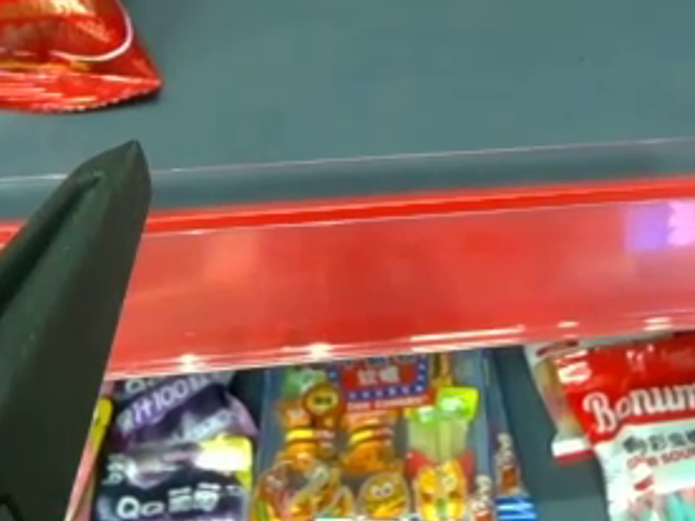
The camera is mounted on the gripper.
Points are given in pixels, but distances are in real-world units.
Question: Measure the point at (273, 489) to the point at (557, 220), straight line.
Answer: ~38.4 cm

Question: Which is the far one, the point at (298, 408) or the point at (61, 172)?
Answer: the point at (298, 408)

Question: Which sits in front relative to the camera, the point at (446, 235) or the point at (449, 489)?
Answer: the point at (446, 235)

